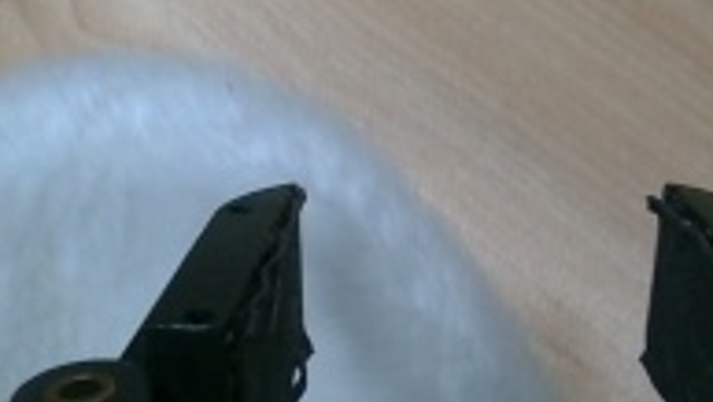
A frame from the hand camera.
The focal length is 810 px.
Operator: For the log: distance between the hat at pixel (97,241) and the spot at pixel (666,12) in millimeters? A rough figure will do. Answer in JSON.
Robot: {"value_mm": 129}
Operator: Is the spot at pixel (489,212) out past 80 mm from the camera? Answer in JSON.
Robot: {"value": true}
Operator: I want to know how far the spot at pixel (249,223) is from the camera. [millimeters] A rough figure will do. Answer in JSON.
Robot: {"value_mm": 93}
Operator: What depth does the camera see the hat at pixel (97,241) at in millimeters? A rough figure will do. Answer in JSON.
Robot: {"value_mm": 170}
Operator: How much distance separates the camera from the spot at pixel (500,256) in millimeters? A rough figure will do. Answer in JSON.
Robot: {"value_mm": 158}
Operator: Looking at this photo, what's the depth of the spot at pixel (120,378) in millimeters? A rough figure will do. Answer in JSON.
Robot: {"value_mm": 71}
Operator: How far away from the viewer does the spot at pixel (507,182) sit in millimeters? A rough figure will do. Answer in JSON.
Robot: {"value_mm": 162}
